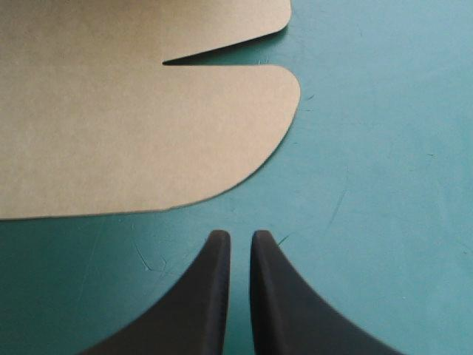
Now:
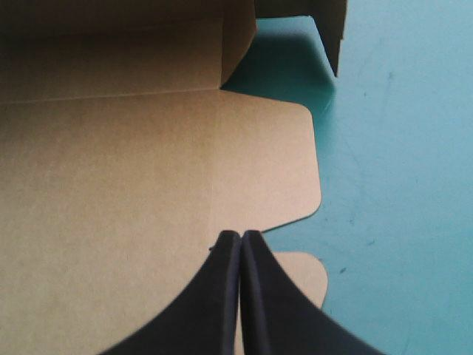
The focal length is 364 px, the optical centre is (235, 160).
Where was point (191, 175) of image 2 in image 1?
[97, 29]
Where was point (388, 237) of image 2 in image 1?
[329, 92]
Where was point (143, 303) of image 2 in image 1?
[37, 174]
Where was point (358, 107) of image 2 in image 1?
out of view
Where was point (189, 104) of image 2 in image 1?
out of view
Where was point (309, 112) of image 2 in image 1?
out of view
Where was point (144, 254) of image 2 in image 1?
[37, 120]
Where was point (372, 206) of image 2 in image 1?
[313, 61]
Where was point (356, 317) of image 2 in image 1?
[292, 173]
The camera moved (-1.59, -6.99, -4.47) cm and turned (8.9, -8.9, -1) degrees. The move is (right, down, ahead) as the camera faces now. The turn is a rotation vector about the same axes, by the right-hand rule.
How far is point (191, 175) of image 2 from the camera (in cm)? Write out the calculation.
In image 1: (97, 29)
Lens distortion: small
With the camera's turn undone = (97, 29) rotated by (-8.9, 8.9, 1) degrees = (164, 93)
Shift in y = 93 - 175 = -82 px
Pixels from centre = 93 - 160 = -67 px
Depth = (focal length * move down - pixels from centre * move ahead) / shift = (364 * (-6.99) - (-67) * (-4.47)) / (-82) = (-2544.36 - 299.49) / (-82) = -2843.85 / (-82) = 34.7 cm
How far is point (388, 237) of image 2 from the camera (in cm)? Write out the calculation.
In image 1: (329, 92)
Lens distortion: small
With the camera's turn undone = (329, 92) rotated by (-8.9, 8.9, 1) degrees = (391, 150)
Shift in y = 150 - 237 = -87 px
Pixels from centre = 150 - 160 = -10 px
Depth = (focal length * move down - pixels from centre * move ahead) / shift = (364 * (-6.99) - (-10) * (-4.47)) / (-87) = (-2544.36 - 44.7) / (-87) = -2589.06 / (-87) = 29.8 cm
